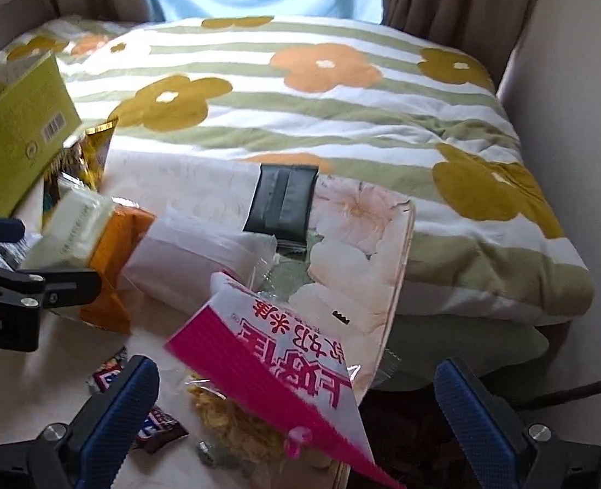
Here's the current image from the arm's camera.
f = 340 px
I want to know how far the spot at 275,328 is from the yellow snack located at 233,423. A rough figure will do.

Approx. 8 centimetres

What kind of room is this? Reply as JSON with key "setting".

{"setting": "bedroom"}

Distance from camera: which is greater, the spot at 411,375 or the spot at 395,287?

The spot at 411,375

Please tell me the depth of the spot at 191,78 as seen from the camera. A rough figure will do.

Approx. 76 centimetres

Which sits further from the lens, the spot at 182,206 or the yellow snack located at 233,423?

The spot at 182,206

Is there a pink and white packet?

Yes, there is.

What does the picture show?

Several packaged snacks lie on a floral-patterned surface beside a bed with a striped flower cover, with dark gripper fingers at the edges.

